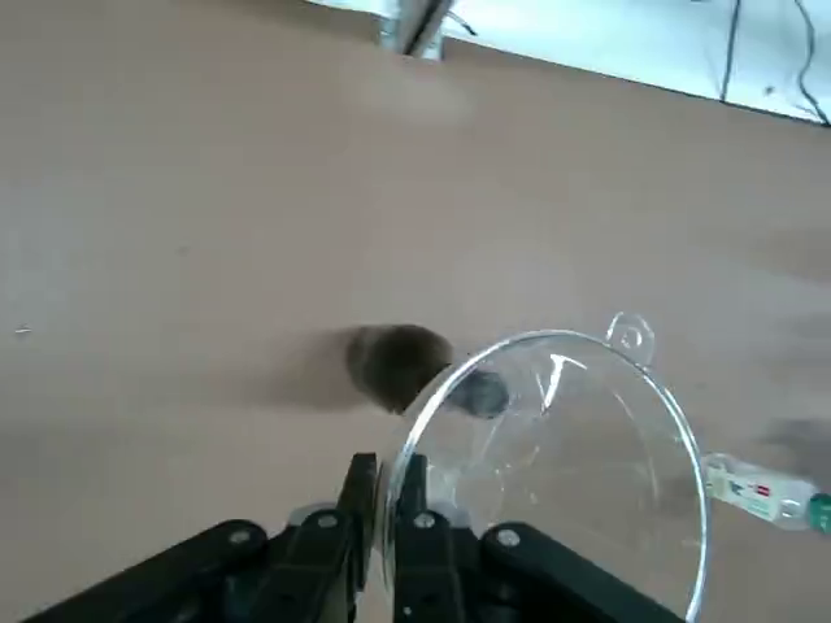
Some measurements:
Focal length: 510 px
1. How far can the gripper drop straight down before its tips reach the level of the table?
The drop is 16.5 inches.
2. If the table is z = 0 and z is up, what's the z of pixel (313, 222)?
It's 0.0 inches up.
